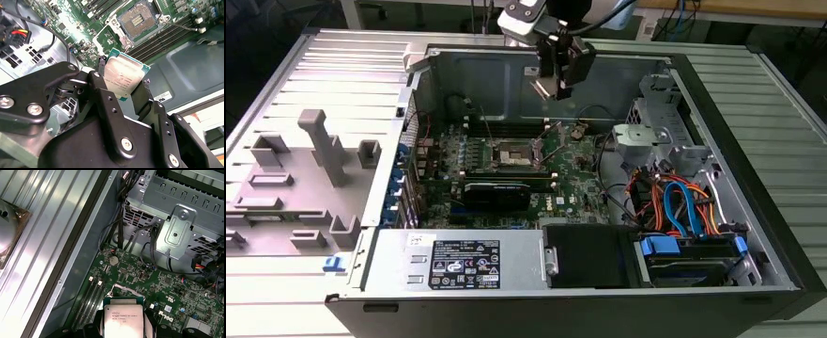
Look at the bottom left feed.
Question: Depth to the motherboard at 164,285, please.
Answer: 29.4 cm, roughly.

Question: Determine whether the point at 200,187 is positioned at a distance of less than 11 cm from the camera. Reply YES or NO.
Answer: NO

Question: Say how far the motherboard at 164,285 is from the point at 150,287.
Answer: About 3.1 cm.

